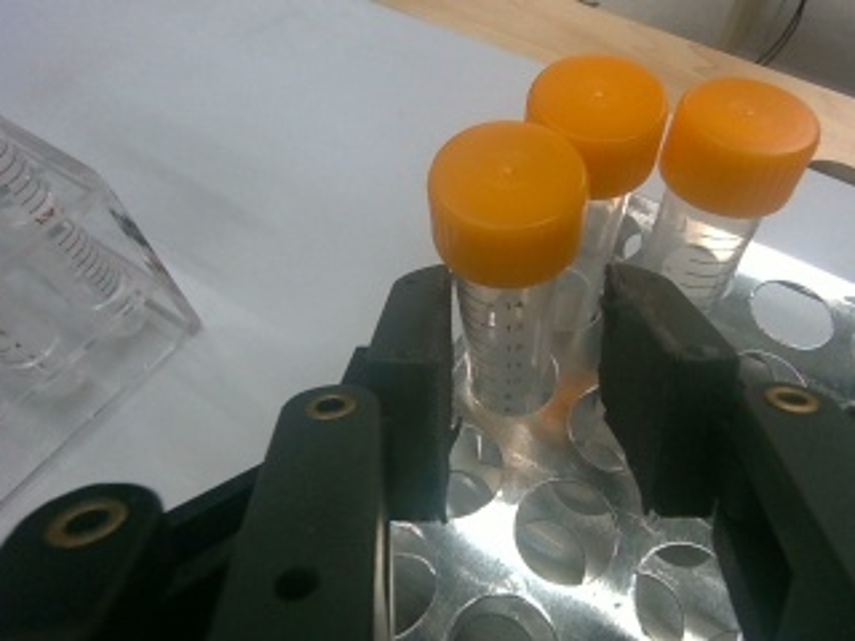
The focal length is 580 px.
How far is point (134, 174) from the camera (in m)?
0.250
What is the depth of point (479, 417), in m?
0.112
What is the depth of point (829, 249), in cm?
24.2
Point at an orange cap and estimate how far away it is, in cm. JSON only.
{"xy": [508, 185], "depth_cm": 7.2}
